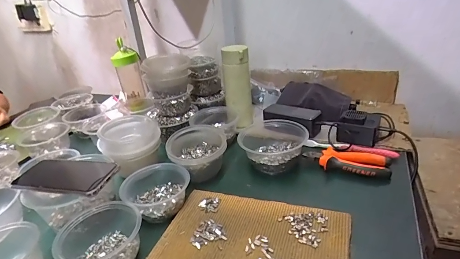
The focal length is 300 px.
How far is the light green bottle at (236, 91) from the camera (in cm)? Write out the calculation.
Opposite edges: (233, 44), (241, 128)
Real size ≈ 20.9 cm
Size in the image = √((241 - 233)² + (128 - 44)²) = 84 px
Distance = focal length × real size / size in the image = 300 × 20.9 / 84 = 74.6 cm
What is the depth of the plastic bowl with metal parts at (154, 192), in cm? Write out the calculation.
Opposite edges: (118, 191), (186, 191)
Real size ≈ 11.7 cm
Size in the image = 186 - 118 = 68 px
Distance = focal length × real size / size in the image = 300 × 11.7 / 68 = 51.6 cm
